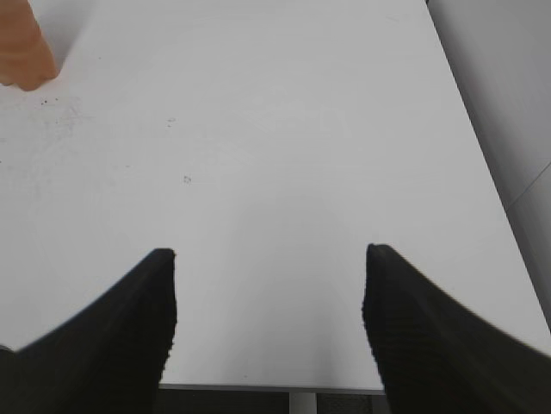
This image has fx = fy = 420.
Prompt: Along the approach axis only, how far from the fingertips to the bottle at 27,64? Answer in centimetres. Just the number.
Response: 37.0

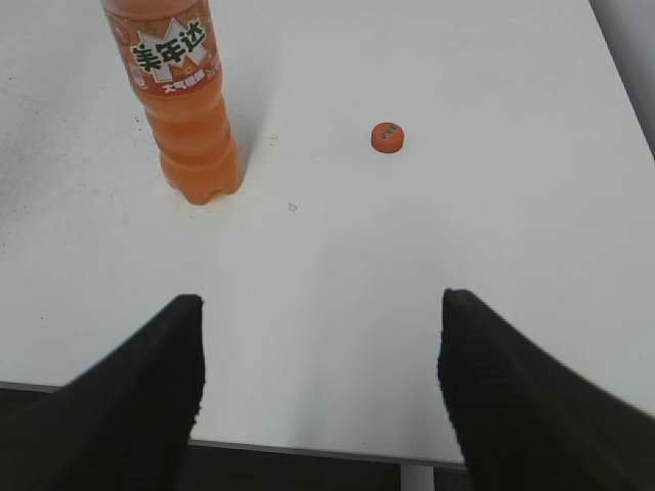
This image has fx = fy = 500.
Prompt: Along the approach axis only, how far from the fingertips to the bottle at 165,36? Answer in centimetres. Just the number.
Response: 21.5

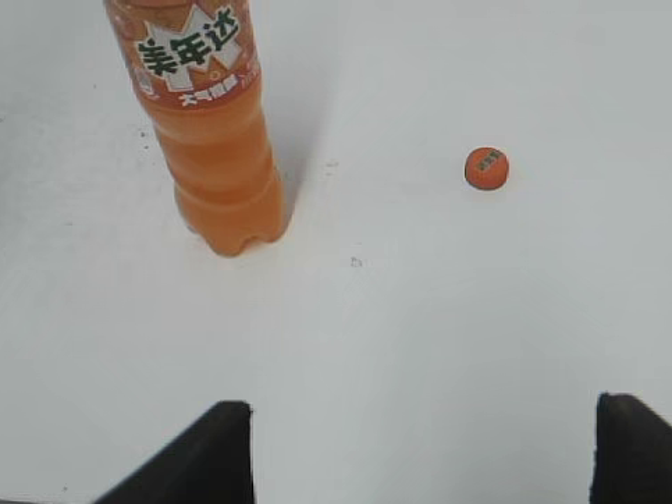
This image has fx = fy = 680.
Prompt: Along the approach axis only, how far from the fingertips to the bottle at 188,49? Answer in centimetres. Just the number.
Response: 22.0

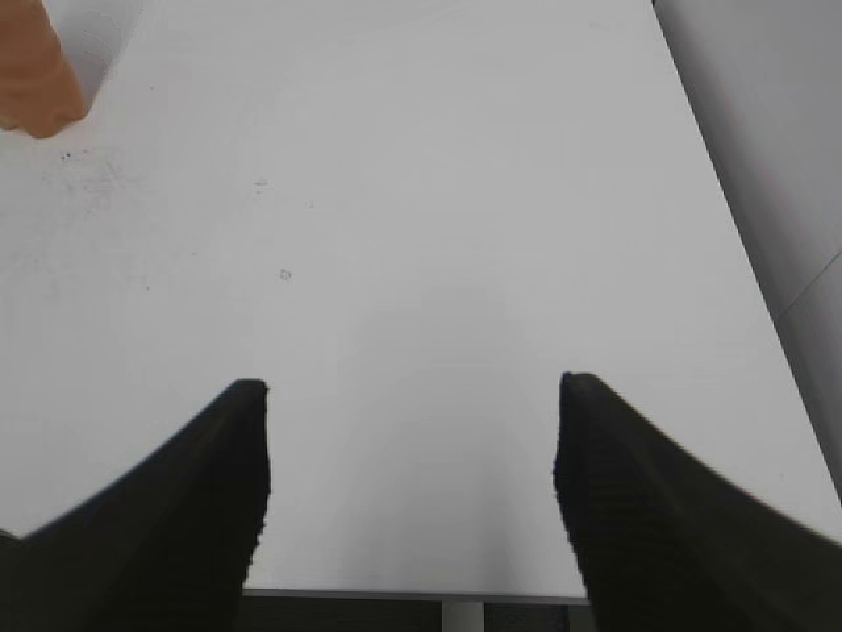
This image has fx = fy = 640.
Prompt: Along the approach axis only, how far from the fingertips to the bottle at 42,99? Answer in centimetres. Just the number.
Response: 36.9

